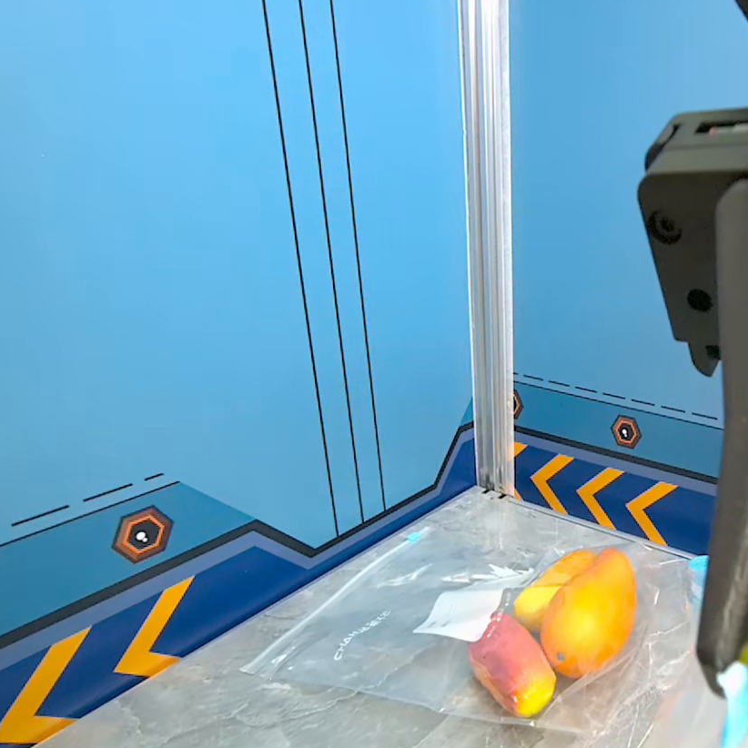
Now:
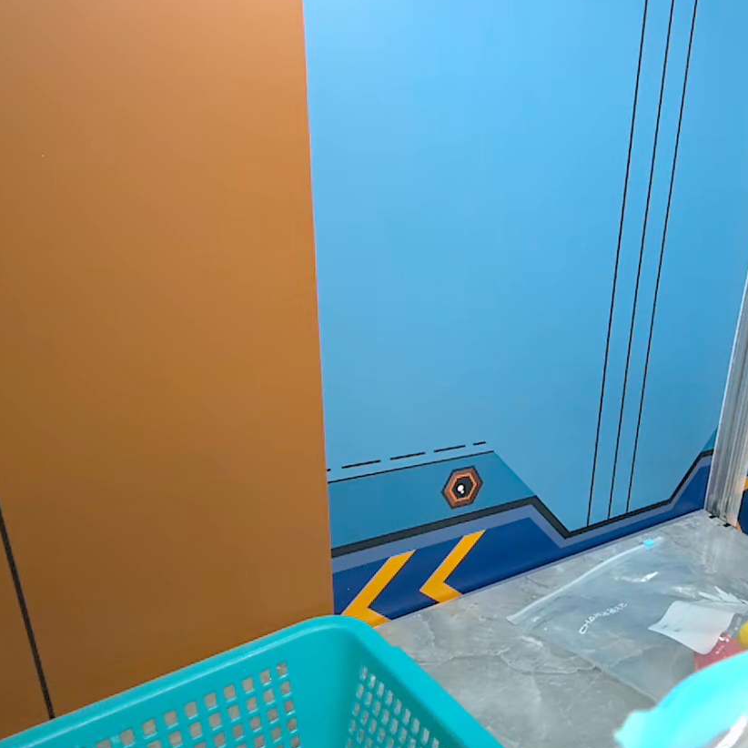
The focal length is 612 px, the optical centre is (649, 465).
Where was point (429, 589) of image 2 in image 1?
[128, 666]
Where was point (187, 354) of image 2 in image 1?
out of view
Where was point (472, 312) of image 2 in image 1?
[91, 319]
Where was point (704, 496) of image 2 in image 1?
[474, 471]
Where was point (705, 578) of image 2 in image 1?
[480, 558]
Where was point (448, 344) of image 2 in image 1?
[63, 365]
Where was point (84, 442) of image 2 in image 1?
out of view
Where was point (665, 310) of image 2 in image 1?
[374, 282]
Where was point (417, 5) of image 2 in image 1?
out of view
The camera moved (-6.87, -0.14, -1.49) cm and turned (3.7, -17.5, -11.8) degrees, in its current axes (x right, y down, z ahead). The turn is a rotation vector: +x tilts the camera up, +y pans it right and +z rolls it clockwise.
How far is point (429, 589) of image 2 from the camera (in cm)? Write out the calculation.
Same point in image 1: (128, 666)
Lens distortion: small, but non-square pixels can throw off triangulation
Depth by eye ≈ 67.1 cm
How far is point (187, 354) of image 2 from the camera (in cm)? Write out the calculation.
Same point in image 1: out of view, so can't triangulate
Depth by eye ≈ 44.3 cm
